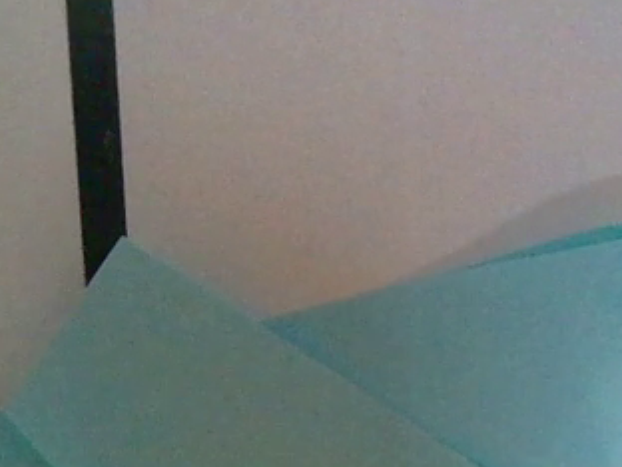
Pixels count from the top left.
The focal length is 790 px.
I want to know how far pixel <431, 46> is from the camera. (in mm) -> 85
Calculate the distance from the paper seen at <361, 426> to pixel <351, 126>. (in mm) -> 31
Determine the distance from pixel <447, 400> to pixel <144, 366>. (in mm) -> 35
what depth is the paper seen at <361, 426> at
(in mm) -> 83
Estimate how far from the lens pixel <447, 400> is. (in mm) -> 89
